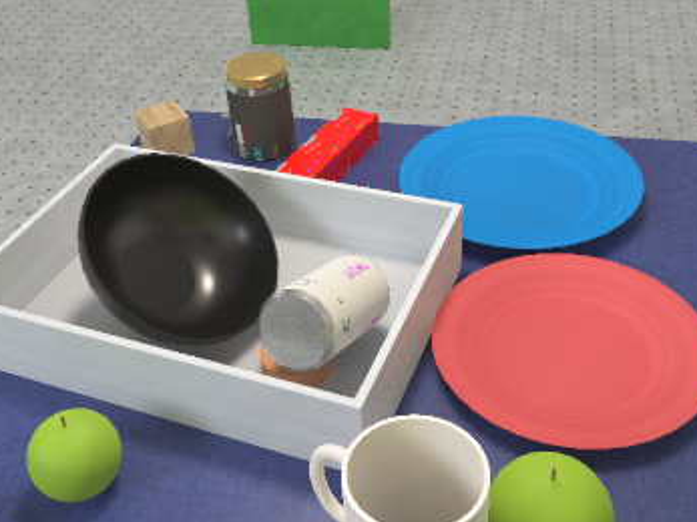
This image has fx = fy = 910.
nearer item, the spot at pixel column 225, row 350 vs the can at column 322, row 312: can at column 322, row 312
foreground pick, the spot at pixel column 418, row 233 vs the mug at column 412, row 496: mug at column 412, row 496
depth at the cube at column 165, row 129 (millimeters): 1035
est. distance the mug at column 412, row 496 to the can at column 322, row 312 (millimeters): 147
